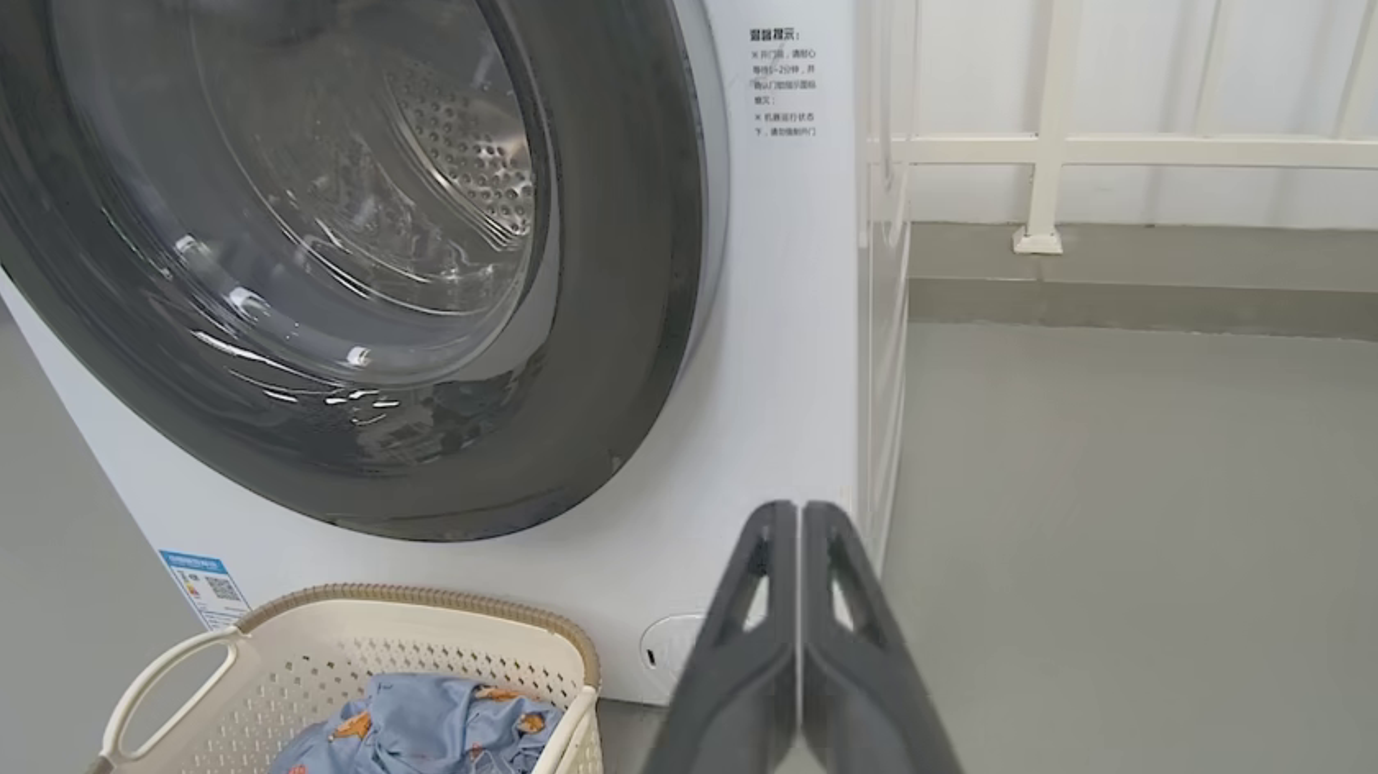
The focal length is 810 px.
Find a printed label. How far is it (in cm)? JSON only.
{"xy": [784, 59], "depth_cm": 32.9}
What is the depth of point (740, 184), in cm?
36.1
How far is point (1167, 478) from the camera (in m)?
0.79
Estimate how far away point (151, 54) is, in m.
0.41
